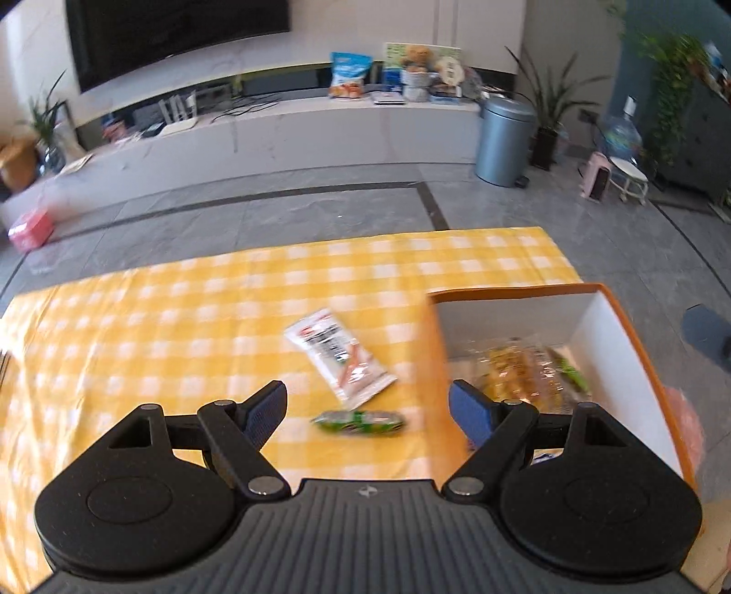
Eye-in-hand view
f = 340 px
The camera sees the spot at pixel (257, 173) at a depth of 5 feet.
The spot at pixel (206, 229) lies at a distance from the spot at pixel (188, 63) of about 3 feet.
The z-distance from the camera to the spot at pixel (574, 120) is 5 feet.
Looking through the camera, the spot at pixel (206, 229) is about 4 feet away.
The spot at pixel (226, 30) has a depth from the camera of 3 feet.
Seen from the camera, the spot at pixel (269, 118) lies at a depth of 4 feet.
